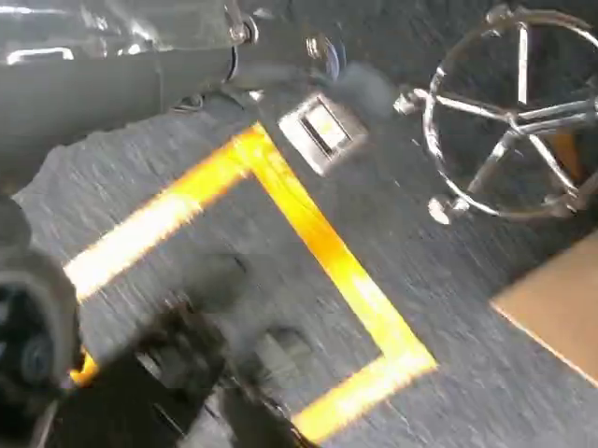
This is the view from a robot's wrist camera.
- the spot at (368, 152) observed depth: 75 cm
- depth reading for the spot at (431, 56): 73 cm
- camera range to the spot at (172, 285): 80 cm
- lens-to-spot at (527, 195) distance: 76 cm
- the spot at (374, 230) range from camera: 77 cm
